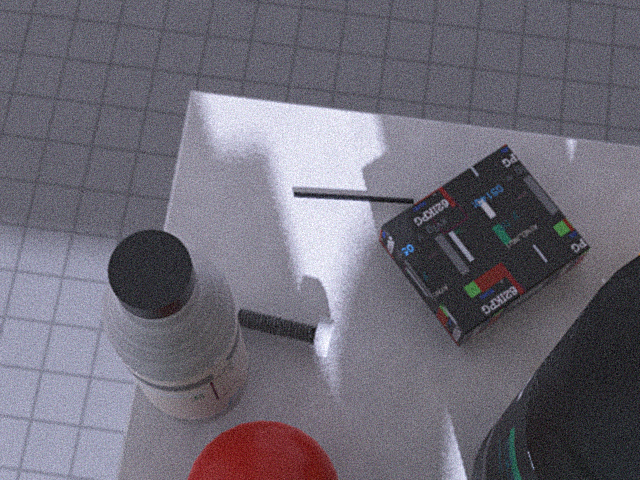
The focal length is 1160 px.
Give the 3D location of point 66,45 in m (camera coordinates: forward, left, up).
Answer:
(1.420, 0.310, 0.238)

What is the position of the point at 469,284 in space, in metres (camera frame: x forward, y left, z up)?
(0.555, -0.071, -0.021)

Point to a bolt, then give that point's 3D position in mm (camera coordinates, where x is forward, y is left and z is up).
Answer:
(291, 329), at (559, 14, -43)

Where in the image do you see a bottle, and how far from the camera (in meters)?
(175, 327), 0.431 meters

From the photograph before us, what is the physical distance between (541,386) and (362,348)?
197 mm

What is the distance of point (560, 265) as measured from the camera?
0.558 metres

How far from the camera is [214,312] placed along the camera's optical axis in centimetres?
44.5

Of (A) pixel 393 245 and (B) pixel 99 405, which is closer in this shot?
(A) pixel 393 245

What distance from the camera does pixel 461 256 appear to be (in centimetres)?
55.9

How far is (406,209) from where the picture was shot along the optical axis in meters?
0.568

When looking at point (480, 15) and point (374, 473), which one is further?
point (480, 15)

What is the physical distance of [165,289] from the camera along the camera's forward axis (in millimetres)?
410

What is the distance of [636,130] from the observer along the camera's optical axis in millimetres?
1382

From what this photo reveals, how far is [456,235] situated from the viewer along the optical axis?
563 millimetres

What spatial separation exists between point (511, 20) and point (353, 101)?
22.5 cm

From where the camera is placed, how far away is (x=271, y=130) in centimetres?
60.8

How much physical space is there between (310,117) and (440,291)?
0.123 metres

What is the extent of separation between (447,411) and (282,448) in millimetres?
101

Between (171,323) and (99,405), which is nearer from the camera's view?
(171,323)
